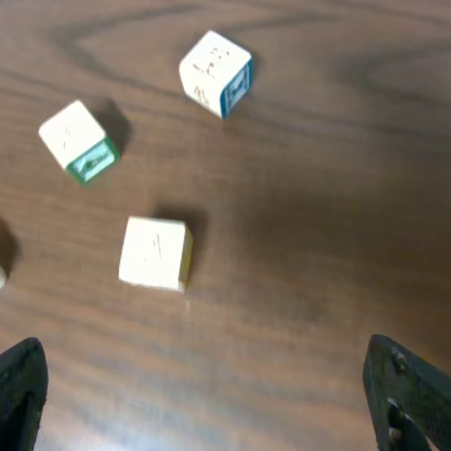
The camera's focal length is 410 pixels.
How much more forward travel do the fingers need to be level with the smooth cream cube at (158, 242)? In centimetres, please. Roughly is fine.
About 11 cm along the axis.
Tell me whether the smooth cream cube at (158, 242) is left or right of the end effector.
Left, no doubt.
